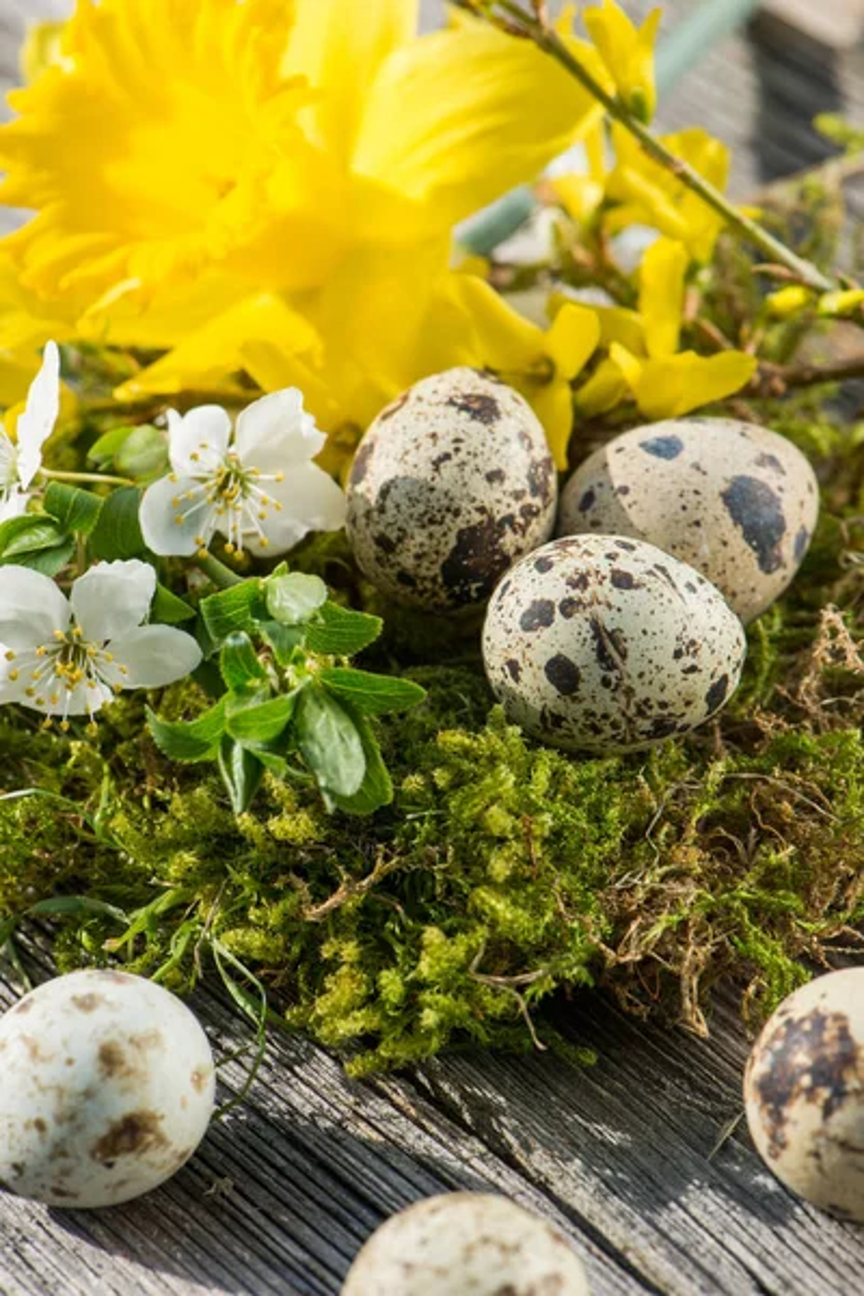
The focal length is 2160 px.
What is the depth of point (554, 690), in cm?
27.1
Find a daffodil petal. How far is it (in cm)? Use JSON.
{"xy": [469, 117], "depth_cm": 31.0}
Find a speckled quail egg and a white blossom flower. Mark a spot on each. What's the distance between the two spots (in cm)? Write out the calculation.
Speckled quail egg: pixel (610, 644), depth ≈ 26.9 cm
White blossom flower: pixel (243, 480), depth ≈ 28.7 cm
Gap in the image plane ≈ 5.2 cm
Depth gap = 28.7 - 26.9 = 1.8 cm
Distance = √(gap in the image plane² + depth gap²) = √(5.2² + 1.8²) = 5.5 cm
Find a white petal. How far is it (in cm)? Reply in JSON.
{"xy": [39, 415], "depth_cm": 27.5}
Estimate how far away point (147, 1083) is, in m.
0.245
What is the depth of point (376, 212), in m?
0.302
